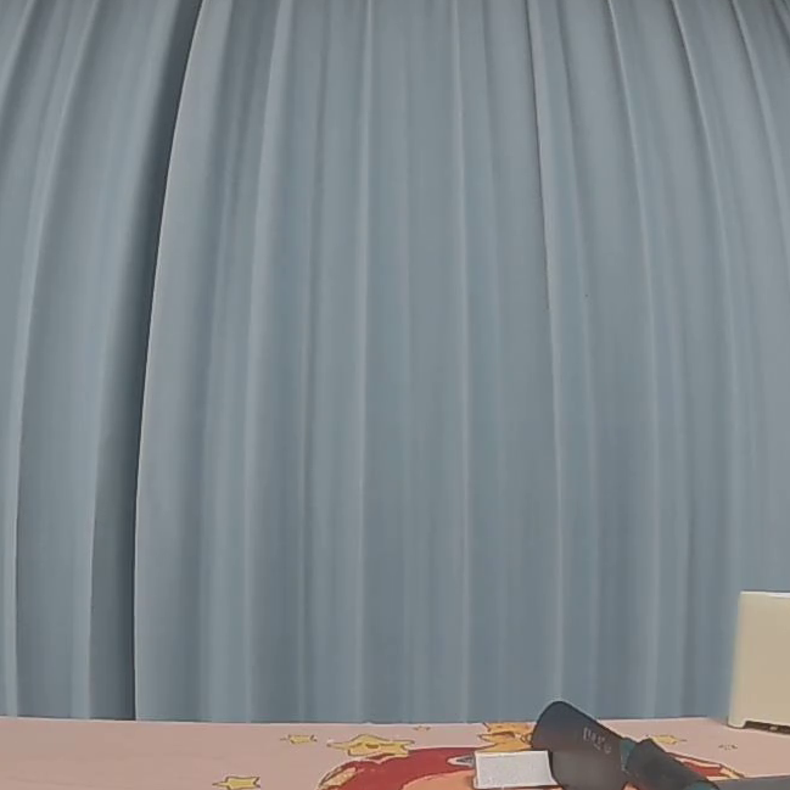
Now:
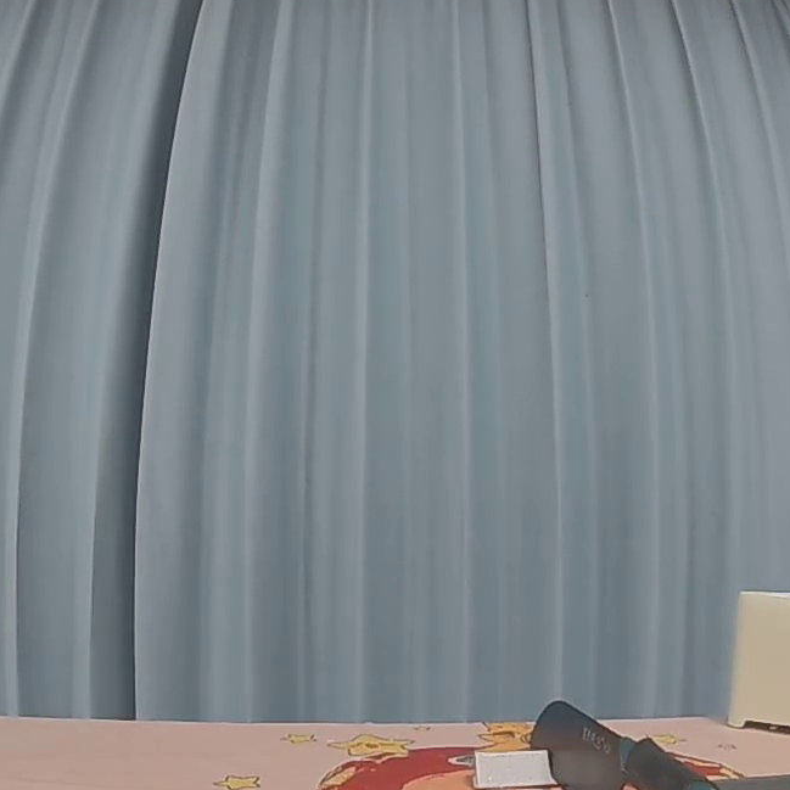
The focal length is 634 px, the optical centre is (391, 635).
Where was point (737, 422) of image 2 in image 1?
[737, 422]
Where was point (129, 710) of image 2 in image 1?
[129, 710]
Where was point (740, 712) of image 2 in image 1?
[740, 712]
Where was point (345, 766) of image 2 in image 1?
[345, 766]
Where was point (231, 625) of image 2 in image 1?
[231, 625]
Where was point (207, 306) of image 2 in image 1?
[207, 306]
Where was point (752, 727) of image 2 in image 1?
[753, 727]
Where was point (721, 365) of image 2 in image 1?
[721, 365]
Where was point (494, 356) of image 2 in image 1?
[494, 355]
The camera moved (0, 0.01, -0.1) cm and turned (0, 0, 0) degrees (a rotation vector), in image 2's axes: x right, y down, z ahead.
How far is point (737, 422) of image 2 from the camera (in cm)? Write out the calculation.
Same point in image 1: (737, 422)
Lens distortion: too large to triangulate
Estimated depth ≈ 122.5 cm
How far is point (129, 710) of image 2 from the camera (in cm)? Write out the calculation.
Same point in image 1: (129, 710)
Lens distortion: too large to triangulate
Estimated depth ≈ 118.2 cm
